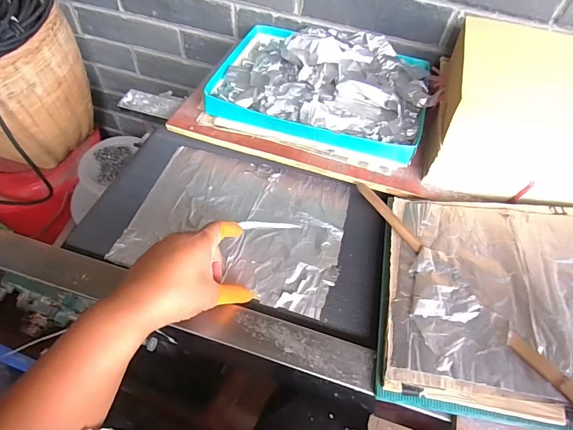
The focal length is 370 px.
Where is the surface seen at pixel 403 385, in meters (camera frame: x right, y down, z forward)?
(0.101, 0.147, 0.318)

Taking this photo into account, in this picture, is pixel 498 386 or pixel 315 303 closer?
pixel 498 386

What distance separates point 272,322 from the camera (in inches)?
14.81

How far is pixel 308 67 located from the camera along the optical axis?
517 mm

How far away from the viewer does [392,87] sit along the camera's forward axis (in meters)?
0.513

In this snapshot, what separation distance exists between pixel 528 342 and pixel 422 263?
0.363 feet

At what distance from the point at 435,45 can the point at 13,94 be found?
27.93 inches

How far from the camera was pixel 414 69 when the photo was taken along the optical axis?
22.97 inches

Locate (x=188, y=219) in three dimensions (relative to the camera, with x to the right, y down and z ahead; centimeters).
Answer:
(-12.1, 0.6, 46.1)

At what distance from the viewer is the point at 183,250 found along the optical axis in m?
0.342

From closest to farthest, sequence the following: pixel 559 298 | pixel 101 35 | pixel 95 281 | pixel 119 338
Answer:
pixel 119 338
pixel 559 298
pixel 95 281
pixel 101 35

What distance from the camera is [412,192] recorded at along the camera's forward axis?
467 mm

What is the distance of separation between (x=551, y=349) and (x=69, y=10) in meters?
0.963

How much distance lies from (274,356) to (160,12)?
65.7 cm

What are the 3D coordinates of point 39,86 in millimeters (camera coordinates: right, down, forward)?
(-443, -231, 667)

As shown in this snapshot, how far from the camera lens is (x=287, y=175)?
51.2 cm

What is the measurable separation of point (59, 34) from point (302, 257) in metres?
0.621

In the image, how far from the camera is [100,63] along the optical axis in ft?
2.814

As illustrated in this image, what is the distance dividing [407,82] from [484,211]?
0.751ft

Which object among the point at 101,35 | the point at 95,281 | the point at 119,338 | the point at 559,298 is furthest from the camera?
the point at 101,35

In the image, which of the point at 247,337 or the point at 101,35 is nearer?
the point at 247,337

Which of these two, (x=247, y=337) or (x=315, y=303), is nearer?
(x=247, y=337)

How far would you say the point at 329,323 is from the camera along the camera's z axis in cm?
39.8
